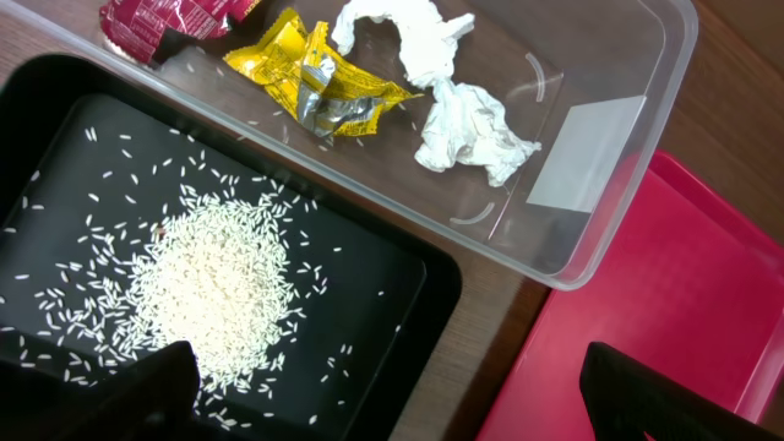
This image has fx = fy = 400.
Question: Where do I need to move, side to side and up and down, to be pointing at the black tray @ (64, 97)? Answer in cm. A rough figure will do.
Answer: Left: 18 cm; up: 4 cm.

Question: Left or right of the claw is the red tray @ (679, 301)?
Answer: Right.

Question: Distance and direction, both horizontal and vertical, from the gripper's aim to the red wrapper @ (137, 20)? Answer in cm. A rough figure will do.
Answer: Left: 14 cm; up: 8 cm.

Question: How far is the yellow wrapper @ (336, 98) from where the picture was taken? Answer in cm. A rough figure will do.
Answer: 24 cm.

Question: Would lining up on the yellow wrapper @ (336, 98) mean heading right?
Answer: Nope.

Question: Report the depth value at the red tray @ (679, 301). Answer in cm. A rough figure will do.
Answer: 38 cm.

Question: Which vertical way does the arm shift, in its camera's picture, to aim straight at the yellow wrapper @ (336, 98)?
Answer: Up.

Question: Forward gap along the gripper's axis between gripper tips and the red wrapper @ (137, 20)? Answer in cm. A rough figure will do.
Answer: 17 cm.

